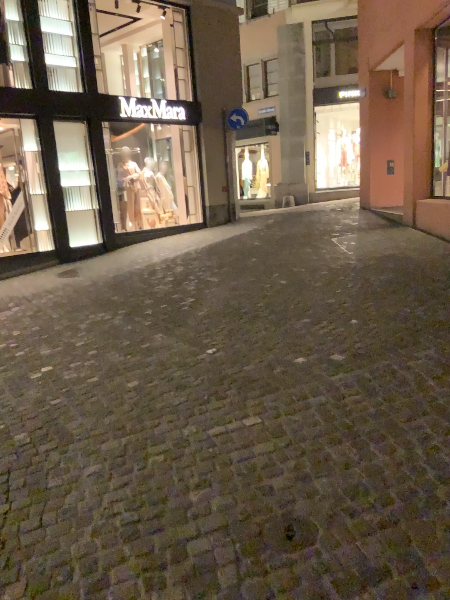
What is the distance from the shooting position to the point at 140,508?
2205 mm

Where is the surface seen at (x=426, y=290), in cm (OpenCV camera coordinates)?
(186, -3, 459)

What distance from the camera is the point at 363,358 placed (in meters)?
3.42

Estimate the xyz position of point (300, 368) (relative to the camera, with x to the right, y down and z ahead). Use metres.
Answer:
(0.52, 0.51, 3.44)

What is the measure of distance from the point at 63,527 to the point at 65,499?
0.21m

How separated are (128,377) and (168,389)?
47cm

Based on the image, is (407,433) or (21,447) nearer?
(407,433)

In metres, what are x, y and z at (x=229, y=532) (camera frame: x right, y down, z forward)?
(0.02, 0.94, 1.97)

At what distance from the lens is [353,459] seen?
2314mm

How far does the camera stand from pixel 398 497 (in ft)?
6.59

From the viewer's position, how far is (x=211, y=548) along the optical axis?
1891mm

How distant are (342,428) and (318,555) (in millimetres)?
896

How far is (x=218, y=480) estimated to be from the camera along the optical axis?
2322mm

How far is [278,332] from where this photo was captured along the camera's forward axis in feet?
13.7

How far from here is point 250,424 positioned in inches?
110

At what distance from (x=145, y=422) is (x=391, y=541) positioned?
1658 millimetres

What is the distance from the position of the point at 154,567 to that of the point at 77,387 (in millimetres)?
2133

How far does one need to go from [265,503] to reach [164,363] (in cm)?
201

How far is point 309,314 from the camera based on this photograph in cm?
448
